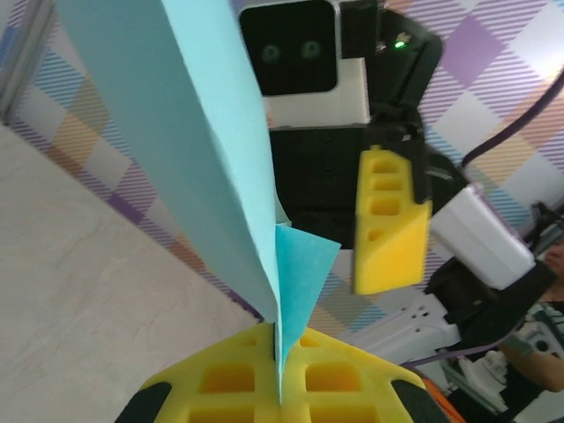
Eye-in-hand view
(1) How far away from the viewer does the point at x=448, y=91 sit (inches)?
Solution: 24.9 inches
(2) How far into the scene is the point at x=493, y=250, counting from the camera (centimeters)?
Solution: 35.1 centimeters
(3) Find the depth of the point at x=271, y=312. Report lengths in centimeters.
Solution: 7.1 centimeters
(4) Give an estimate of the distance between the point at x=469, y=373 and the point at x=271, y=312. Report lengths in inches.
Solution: 54.6 inches
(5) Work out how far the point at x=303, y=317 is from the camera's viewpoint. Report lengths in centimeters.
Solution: 7.2 centimeters
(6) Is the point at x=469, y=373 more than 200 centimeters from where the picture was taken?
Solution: Nope
